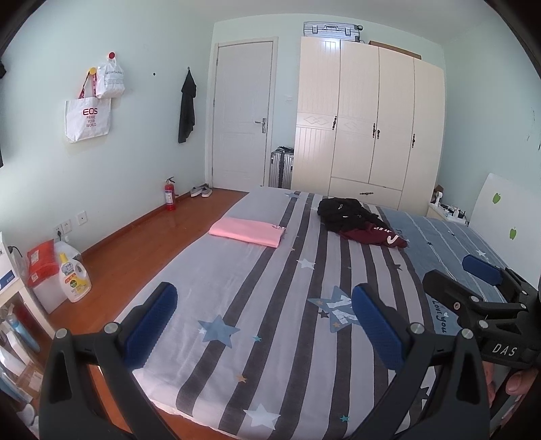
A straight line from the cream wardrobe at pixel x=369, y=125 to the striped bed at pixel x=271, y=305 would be 1.89 m long.
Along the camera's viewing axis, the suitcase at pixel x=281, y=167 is 2.22 m out.
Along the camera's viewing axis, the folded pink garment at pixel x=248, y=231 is 0.90 m out.
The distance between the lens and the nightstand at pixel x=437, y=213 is 1.54 m.
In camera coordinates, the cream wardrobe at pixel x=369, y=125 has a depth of 1.70 m.
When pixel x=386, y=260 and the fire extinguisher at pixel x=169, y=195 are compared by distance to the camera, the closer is pixel x=386, y=260.
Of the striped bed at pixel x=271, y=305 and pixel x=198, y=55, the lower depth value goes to the striped bed at pixel x=271, y=305.
